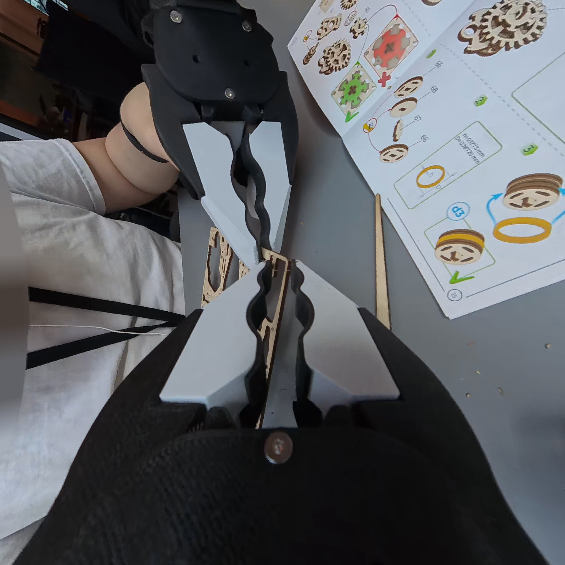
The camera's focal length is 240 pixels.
Q: Looking at this photo, what's the depth of the spot at (288,419)?
A. 0.05 metres
B. 0.19 metres
C. 0.10 metres
A: B. 0.19 metres
Q: Estimate the distance from the camera to the spot at (448,177).
A. 0.13 metres
B. 0.08 metres
A: A. 0.13 metres
Q: What's the depth of the spot at (431,217) in this frame?
A. 0.23 metres
B. 0.14 metres
C. 0.08 metres
A: B. 0.14 metres
Q: How far is the spot at (488,300) from me, looking through this camera?
A. 0.12 metres
B. 0.06 metres
C. 0.22 metres
D. 0.40 metres
A: A. 0.12 metres
